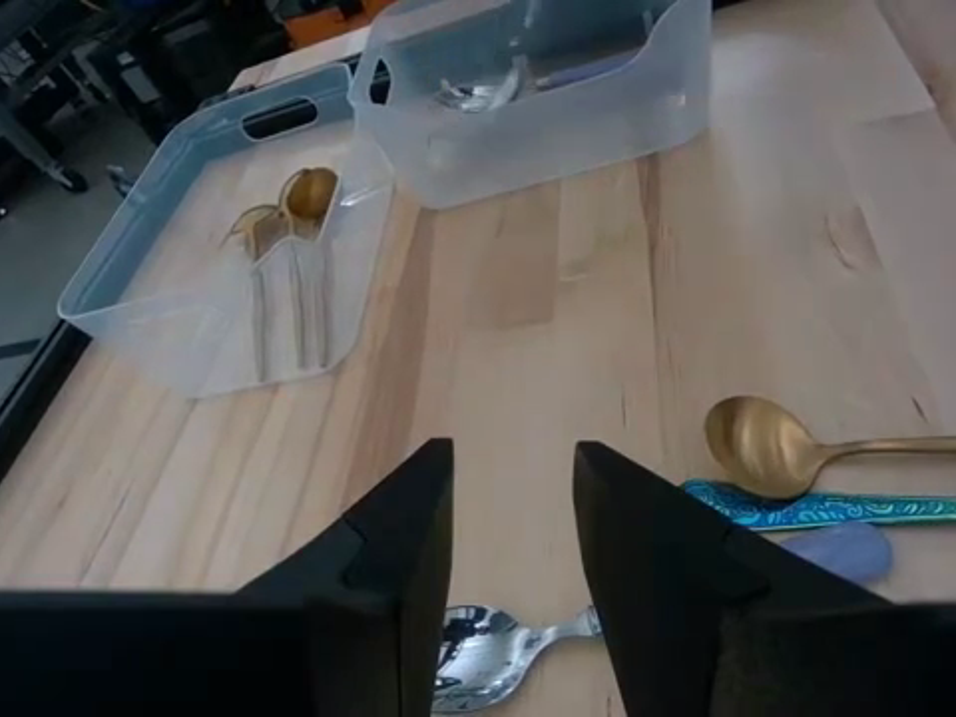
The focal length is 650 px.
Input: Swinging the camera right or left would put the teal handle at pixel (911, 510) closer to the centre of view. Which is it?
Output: right
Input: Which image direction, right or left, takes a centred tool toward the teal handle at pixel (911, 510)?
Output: right
